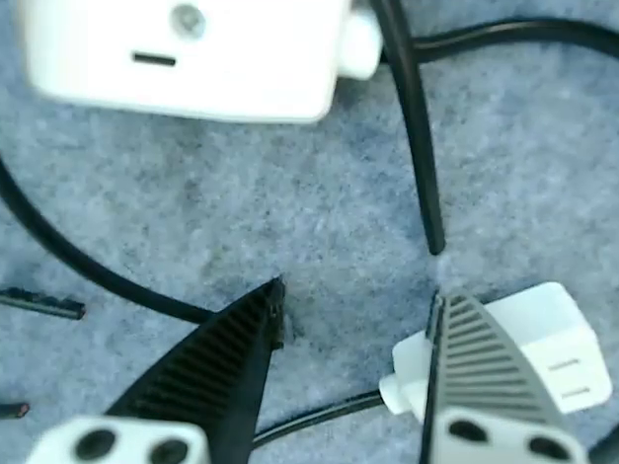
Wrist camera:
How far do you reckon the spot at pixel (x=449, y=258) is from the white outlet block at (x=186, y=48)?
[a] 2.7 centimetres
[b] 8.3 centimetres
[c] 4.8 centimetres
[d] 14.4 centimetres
[b] 8.3 centimetres

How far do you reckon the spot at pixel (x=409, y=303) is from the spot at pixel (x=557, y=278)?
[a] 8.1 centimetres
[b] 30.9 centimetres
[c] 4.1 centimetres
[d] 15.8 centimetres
[c] 4.1 centimetres

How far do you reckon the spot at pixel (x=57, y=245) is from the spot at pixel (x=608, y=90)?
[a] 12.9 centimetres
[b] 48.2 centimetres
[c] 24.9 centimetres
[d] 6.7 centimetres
[a] 12.9 centimetres

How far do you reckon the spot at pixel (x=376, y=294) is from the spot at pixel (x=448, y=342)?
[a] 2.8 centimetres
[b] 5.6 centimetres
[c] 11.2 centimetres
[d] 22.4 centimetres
[a] 2.8 centimetres

